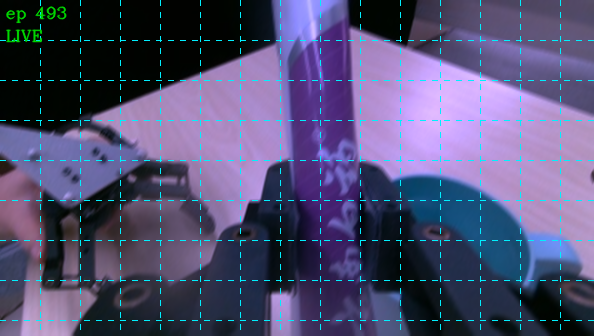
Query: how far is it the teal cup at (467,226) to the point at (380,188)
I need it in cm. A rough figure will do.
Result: 14 cm
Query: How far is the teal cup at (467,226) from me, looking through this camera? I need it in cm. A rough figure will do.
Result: 19 cm
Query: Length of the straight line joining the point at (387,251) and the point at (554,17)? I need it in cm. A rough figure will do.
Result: 163 cm
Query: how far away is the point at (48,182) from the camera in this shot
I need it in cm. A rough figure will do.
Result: 20 cm
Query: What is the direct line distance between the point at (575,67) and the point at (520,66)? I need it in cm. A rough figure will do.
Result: 24 cm
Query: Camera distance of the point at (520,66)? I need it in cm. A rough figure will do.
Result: 168 cm
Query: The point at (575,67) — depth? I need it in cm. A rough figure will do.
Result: 160 cm
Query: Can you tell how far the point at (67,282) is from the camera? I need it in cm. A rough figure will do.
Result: 26 cm
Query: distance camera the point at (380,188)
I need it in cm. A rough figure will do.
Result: 9 cm
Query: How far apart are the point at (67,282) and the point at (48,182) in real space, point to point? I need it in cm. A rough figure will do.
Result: 11 cm
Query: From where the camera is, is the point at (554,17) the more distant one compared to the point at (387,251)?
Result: yes
